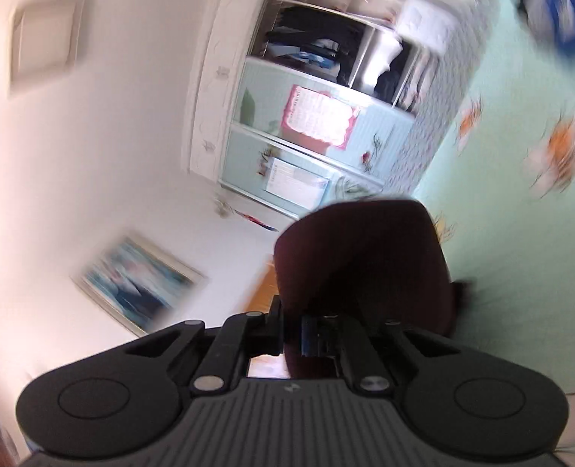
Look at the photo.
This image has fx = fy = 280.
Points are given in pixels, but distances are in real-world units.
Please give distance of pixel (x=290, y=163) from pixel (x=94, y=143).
1.88 m.
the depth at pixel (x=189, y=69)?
2.48 m.
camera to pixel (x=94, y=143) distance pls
1.82 m.
